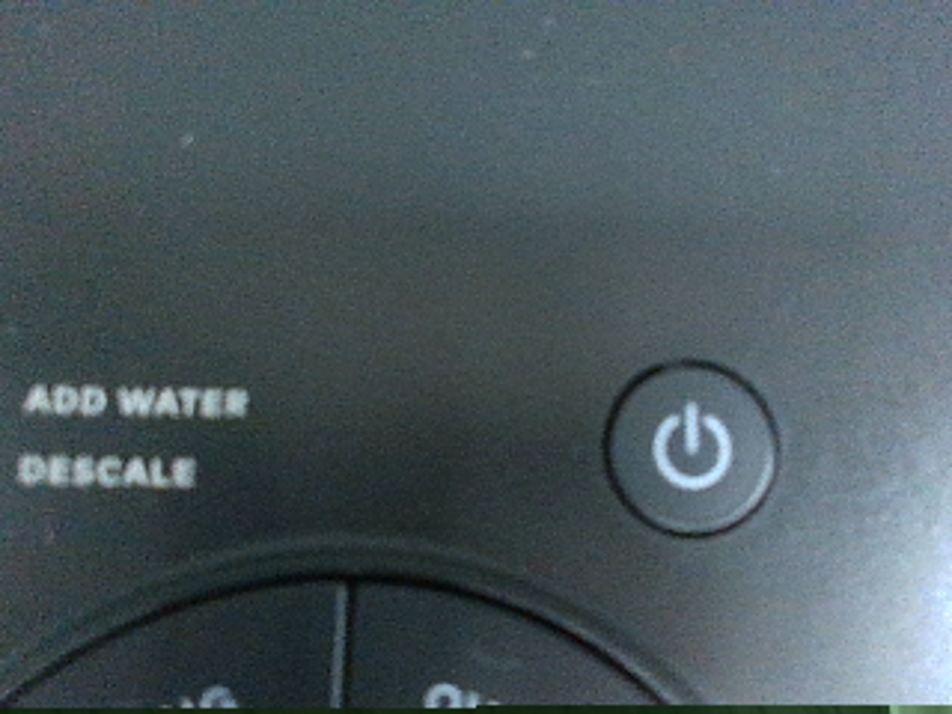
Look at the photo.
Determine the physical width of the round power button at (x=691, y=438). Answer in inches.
~0.5 in

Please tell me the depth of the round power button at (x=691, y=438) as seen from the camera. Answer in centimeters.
~6.5 cm

